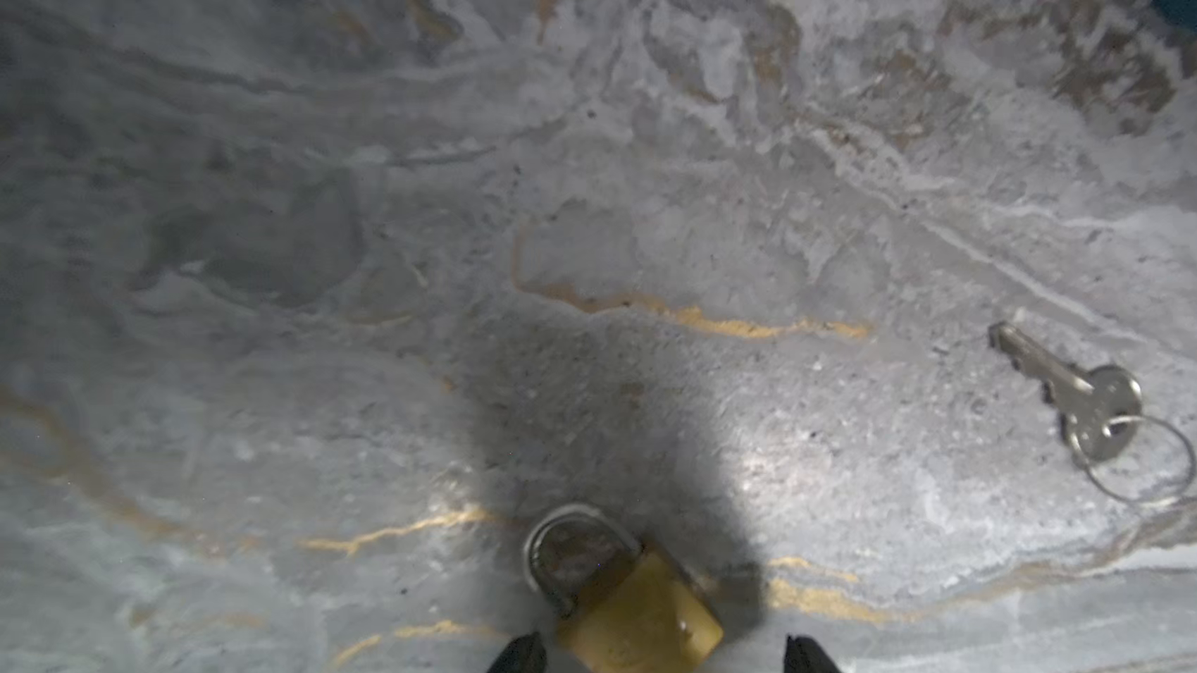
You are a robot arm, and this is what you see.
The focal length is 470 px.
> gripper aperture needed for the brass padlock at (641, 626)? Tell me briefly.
About 2.5 cm.
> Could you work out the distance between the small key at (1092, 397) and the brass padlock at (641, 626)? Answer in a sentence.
They're about 10.6 cm apart.
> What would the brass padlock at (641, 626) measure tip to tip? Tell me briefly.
Approximately 4.1 cm.
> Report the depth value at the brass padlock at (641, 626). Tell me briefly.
Maybe 9.0 cm.
